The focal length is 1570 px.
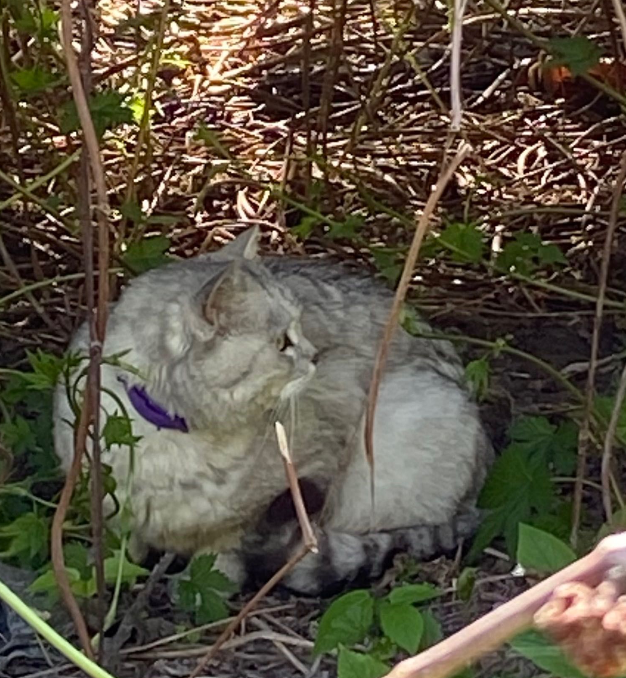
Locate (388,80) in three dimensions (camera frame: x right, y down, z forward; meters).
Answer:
(0.22, -0.74, 4.55)

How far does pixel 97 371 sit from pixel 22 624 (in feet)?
3.24

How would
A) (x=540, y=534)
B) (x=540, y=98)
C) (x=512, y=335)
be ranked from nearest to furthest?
(x=540, y=534) → (x=512, y=335) → (x=540, y=98)

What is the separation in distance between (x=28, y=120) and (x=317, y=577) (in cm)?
151

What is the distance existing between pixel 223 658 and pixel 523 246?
1.27 meters

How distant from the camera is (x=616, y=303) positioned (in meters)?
3.44

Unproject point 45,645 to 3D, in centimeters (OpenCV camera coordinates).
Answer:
(-48, 55, 279)

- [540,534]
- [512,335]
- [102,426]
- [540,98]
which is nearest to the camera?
[540,534]

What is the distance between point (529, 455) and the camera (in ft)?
10.0

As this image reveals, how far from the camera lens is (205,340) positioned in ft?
9.54

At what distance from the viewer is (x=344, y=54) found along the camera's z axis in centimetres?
460

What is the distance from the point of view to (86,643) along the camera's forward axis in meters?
1.97

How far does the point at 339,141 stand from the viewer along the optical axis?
4.37m

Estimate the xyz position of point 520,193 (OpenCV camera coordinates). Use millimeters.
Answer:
(542, -379, 4137)

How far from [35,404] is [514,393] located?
1.04 m

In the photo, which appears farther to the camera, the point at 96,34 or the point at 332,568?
the point at 96,34

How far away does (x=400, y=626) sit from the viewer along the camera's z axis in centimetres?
233

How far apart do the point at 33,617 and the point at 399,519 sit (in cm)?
180

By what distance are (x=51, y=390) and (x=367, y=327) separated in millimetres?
678

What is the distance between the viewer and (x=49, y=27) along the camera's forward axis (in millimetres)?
3633

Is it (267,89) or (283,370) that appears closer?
(283,370)

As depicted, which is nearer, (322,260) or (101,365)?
(101,365)

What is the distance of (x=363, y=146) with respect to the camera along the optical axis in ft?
14.1
